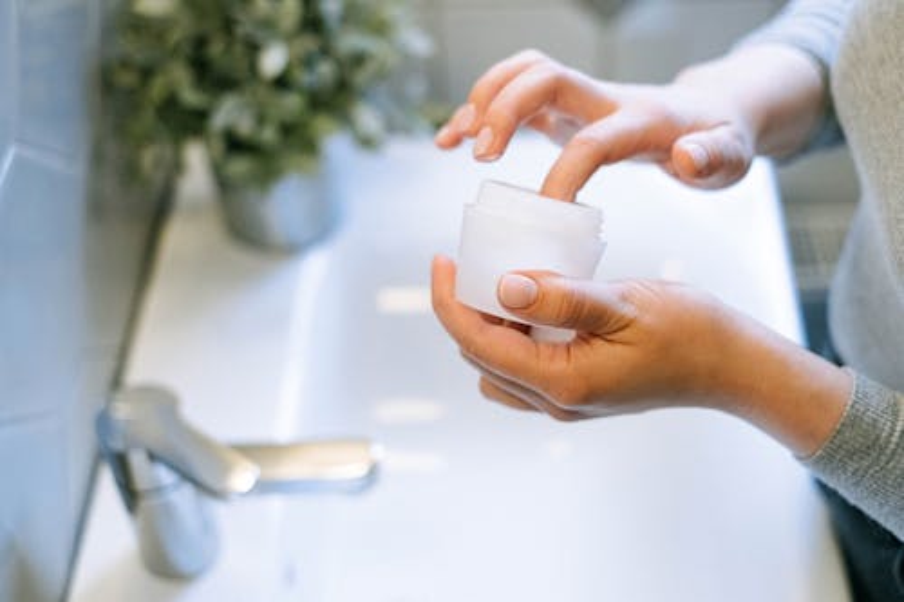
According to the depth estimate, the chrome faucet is 0.835 metres from the camera.
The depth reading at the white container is 0.711 metres.
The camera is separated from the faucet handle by 0.830 metres.
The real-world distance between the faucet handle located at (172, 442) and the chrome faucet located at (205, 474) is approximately 0.025 metres.
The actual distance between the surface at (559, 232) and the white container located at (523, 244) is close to 0.017 metres.
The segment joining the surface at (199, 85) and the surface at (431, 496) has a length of 0.303 metres.
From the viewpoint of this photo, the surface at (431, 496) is 1.004 metres away.
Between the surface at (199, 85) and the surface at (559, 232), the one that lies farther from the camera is the surface at (199, 85).
